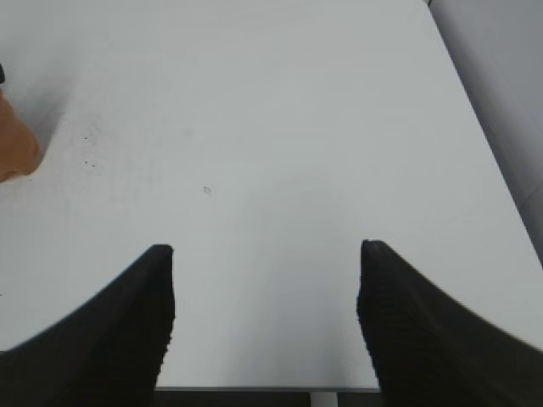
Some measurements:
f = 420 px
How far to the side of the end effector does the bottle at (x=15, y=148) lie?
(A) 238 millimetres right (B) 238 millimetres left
B
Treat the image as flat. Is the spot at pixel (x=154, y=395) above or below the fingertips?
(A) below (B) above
A
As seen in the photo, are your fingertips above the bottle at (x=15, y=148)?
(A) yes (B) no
B
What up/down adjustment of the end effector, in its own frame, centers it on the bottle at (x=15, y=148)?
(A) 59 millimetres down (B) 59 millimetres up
A
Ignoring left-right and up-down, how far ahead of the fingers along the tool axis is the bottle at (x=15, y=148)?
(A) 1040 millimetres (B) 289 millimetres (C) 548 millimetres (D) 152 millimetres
B
